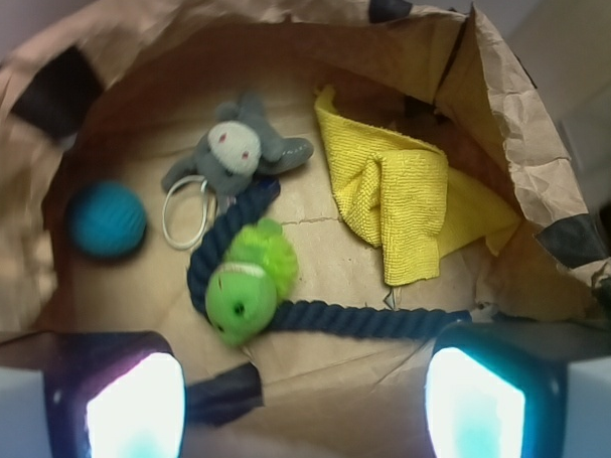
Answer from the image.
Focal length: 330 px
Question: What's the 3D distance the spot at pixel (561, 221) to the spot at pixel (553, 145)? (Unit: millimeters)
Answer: 34 millimeters

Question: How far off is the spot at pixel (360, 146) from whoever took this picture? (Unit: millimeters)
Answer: 212 millimeters

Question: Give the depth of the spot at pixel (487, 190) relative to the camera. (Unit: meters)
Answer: 0.201 meters

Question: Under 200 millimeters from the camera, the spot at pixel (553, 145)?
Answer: Yes

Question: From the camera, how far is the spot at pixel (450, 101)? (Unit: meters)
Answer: 0.180 meters

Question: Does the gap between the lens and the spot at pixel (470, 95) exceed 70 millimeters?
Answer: Yes

